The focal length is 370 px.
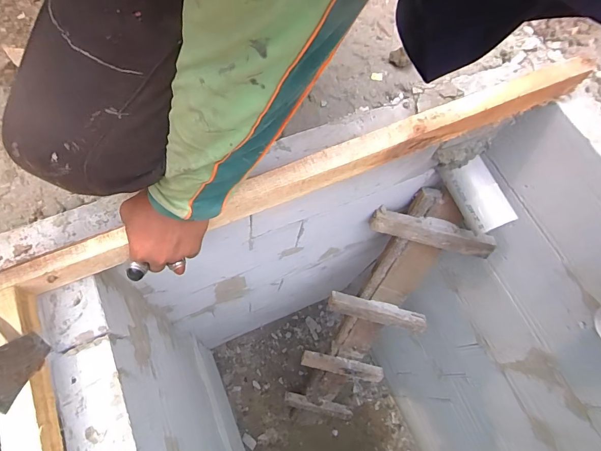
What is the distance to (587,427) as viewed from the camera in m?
0.910

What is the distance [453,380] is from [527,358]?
1.348ft

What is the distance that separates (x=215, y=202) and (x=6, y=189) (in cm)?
36.3

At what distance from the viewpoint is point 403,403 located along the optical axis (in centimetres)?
179.3

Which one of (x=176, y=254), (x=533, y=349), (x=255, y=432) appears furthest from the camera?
(x=255, y=432)

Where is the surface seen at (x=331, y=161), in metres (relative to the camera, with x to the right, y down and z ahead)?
(0.042, -0.091, 0.526)

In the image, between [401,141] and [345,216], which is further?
[345,216]

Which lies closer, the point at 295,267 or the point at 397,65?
the point at 397,65

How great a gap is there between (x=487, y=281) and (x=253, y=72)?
99.1 cm

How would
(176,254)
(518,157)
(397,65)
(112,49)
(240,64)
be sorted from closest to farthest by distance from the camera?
(240,64) → (112,49) → (176,254) → (397,65) → (518,157)

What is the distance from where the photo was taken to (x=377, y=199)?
87.4 centimetres

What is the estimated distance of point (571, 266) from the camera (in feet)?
2.661

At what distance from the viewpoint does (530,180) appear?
0.812 meters

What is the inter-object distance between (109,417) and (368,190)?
0.599 m

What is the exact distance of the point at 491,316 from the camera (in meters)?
1.067

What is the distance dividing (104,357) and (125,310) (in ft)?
0.438

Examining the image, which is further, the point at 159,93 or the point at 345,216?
the point at 345,216

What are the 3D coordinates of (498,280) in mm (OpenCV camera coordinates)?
(508, 143, 997)

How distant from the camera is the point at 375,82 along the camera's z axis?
66.7cm

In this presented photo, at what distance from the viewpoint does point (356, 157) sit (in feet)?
1.755

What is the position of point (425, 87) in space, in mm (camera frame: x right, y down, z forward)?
(221, -246, 674)

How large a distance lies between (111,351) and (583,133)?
0.845 m

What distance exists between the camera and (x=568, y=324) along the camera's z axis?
87.0 cm
